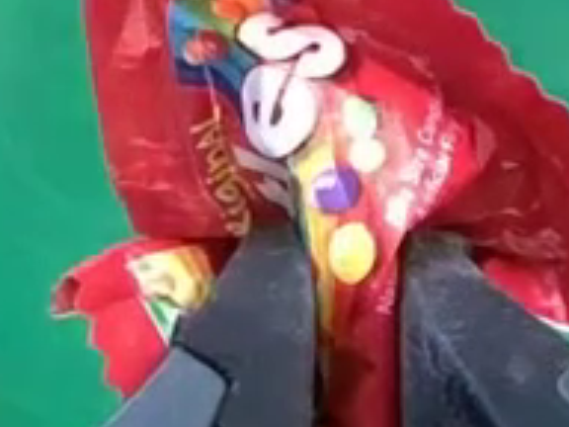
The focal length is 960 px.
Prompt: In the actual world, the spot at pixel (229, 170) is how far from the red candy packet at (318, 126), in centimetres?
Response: 1.1 cm

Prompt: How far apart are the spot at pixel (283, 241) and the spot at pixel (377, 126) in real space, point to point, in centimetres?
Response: 1.5 cm

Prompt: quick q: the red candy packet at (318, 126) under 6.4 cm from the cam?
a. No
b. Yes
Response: a.

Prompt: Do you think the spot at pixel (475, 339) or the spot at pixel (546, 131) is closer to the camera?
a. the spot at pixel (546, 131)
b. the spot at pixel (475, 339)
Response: b.

